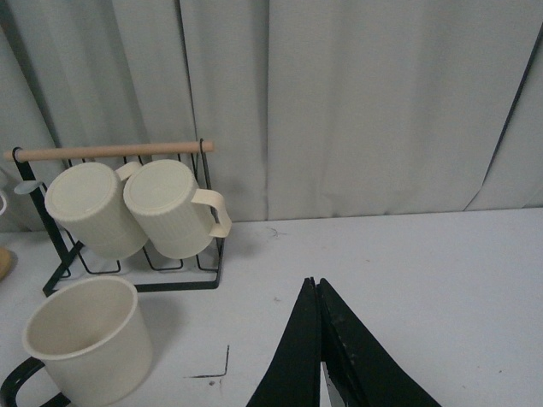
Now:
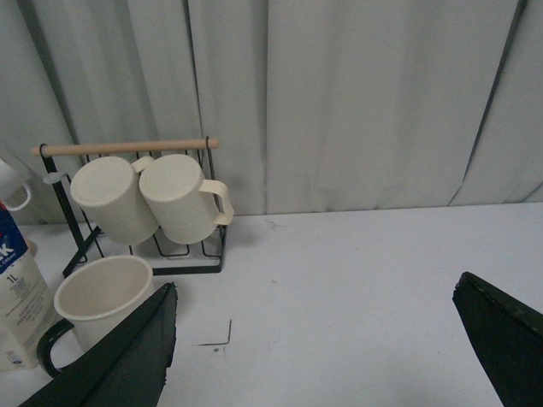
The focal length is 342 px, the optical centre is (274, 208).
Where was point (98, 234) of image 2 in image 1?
[82, 247]
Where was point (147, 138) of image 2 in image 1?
[135, 139]
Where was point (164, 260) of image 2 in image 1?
[156, 274]
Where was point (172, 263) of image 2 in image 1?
[164, 278]
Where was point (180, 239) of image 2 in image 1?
[172, 254]
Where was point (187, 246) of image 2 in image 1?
[181, 260]
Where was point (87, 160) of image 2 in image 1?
[69, 165]
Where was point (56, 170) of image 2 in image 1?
[33, 177]
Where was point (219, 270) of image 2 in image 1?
[216, 286]
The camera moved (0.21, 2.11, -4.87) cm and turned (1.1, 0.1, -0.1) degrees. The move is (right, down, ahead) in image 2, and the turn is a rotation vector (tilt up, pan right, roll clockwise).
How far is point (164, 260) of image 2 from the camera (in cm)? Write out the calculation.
Same point in image 1: (156, 274)
Lens distortion: small
With the camera's turn undone = (156, 274) rotated by (-1.1, -0.1, 0.1) degrees = (155, 281)
Parallax in y = 281 - 260 = 21 px
Pixels from centre = 281 - 208 = 73 px
Depth = (focal length × move down - pixels from centre × move ahead) / parallax = (342 × 2.11 - 73 × (-4.87)) / 21 = (721.62 - (-355.51)) / 21 = 1077.13 / 21 = 51.3 cm
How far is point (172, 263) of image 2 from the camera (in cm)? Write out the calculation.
Same point in image 1: (164, 278)
Lens distortion: small
With the camera's turn undone = (164, 278) rotated by (-1.1, -0.1, 0.1) degrees = (163, 285)
Parallax in y = 285 - 263 = 22 px
Pixels from centre = 285 - 208 = 77 px
Depth = (focal length × move down - pixels from centre × move ahead) / parallax = (342 × 2.11 - 77 × (-4.87)) / 22 = (721.62 - (-374.99)) / 22 = 1096.61 / 22 = 49.8 cm
